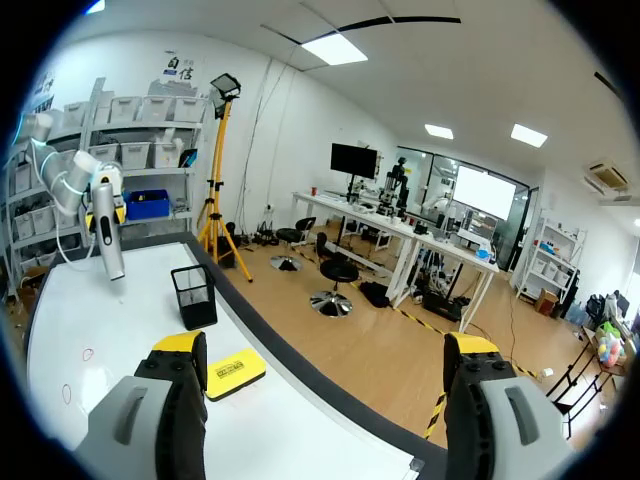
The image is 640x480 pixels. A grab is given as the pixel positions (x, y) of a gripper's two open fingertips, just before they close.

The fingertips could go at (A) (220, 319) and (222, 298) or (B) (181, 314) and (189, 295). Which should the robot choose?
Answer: B

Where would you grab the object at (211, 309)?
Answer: [[174, 299], [217, 291]]

